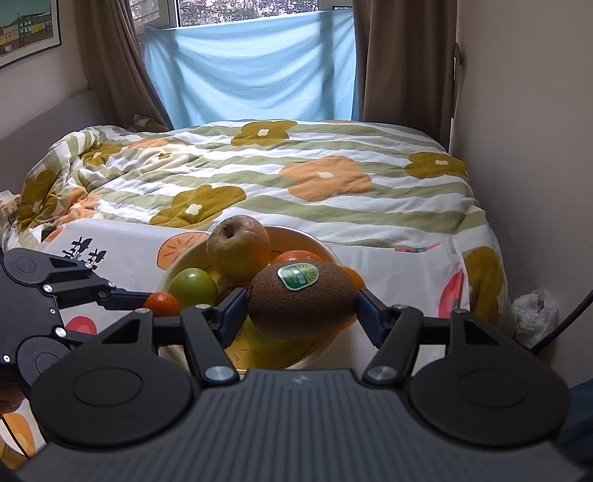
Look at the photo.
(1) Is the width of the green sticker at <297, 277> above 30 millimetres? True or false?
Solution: false
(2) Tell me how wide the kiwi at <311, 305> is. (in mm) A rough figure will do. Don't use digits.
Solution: thirty-eight millimetres
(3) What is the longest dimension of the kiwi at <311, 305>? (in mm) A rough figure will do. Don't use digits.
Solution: fifty-three millimetres
